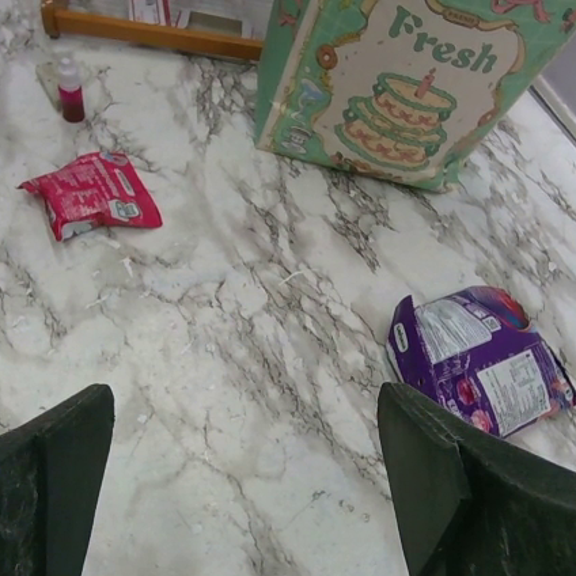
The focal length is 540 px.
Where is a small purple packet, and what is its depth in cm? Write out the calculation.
Position in the image: (468, 348)
Edge pixels: (433, 302), (518, 428)
Size in pixels = √((518 − 433)² + (428 − 302)²) = 152 px
Physical size ≈ 11.2 cm
Depth = focal length × physical size / size in pixels = 540 × 11.2 / 152 = 39.8 cm
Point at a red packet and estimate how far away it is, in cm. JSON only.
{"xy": [97, 192], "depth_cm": 43.4}
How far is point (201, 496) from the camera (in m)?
0.352
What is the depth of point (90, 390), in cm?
13.6
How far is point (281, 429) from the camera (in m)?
0.384
